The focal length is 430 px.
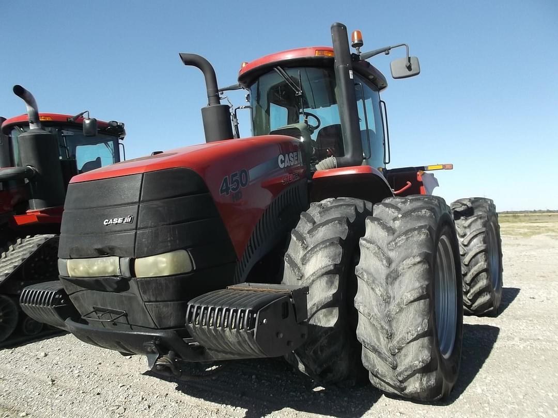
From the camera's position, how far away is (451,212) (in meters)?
3.03

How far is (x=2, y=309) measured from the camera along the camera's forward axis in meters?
4.59

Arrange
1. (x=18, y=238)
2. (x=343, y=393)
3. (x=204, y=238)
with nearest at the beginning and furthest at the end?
1. (x=204, y=238)
2. (x=343, y=393)
3. (x=18, y=238)

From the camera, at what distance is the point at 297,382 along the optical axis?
2.89 m

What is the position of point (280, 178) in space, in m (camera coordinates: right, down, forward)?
(0.01, -0.20, 2.90)

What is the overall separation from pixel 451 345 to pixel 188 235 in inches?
77.9

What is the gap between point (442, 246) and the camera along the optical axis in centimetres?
295

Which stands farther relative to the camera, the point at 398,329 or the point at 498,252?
the point at 498,252

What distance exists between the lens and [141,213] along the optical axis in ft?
7.07

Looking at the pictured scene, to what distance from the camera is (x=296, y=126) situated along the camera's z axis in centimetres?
364

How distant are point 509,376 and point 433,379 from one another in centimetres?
89

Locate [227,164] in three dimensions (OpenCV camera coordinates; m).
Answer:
(-0.29, -0.25, 2.41)

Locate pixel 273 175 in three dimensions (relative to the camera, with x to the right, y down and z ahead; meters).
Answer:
(-0.04, -0.22, 2.81)

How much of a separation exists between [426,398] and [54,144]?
15.8 feet

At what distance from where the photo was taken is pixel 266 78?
153 inches

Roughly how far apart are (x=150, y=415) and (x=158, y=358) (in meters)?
0.54

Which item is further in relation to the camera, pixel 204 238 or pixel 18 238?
pixel 18 238

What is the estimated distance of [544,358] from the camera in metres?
3.16

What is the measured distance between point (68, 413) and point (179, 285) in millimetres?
1392

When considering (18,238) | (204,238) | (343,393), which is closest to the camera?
(204,238)

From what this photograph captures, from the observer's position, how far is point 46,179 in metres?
5.12

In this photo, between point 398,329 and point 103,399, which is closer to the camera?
point 398,329

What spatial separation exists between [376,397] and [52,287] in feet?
6.92
